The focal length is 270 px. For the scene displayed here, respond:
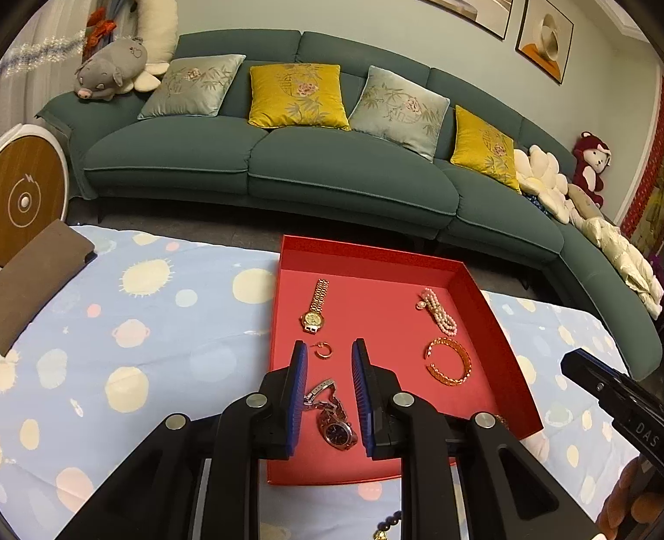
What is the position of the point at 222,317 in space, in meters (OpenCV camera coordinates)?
(-0.107, 0.046, 0.245)

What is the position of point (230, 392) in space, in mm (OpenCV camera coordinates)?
(-83, 99, 192)

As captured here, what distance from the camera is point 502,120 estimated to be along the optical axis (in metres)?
1.194

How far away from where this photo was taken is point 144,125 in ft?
2.438

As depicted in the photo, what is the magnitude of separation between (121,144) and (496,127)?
1840 millimetres

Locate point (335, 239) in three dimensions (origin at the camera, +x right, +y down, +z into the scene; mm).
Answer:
(14, -128, 1107)

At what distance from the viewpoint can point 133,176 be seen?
0.680m

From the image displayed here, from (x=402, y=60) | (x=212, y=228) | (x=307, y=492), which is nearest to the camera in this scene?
(x=307, y=492)

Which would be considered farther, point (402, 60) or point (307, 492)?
point (402, 60)

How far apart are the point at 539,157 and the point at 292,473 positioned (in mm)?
1832

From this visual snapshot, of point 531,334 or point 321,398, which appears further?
point 531,334

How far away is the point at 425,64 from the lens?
3.666ft

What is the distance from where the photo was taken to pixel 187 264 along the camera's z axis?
288 mm

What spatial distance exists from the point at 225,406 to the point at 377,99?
1.237m

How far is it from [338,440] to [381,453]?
0.448ft

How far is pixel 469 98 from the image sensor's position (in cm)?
114.1

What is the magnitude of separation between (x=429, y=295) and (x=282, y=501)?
0.272 metres

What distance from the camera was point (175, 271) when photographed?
274mm

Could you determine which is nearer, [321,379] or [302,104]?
[321,379]

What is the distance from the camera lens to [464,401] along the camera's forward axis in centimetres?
22.7

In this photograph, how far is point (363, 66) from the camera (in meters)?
1.070

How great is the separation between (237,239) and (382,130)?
0.761 metres

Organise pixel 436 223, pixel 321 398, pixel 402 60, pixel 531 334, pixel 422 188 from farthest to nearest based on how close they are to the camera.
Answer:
pixel 402 60 → pixel 436 223 → pixel 422 188 → pixel 531 334 → pixel 321 398
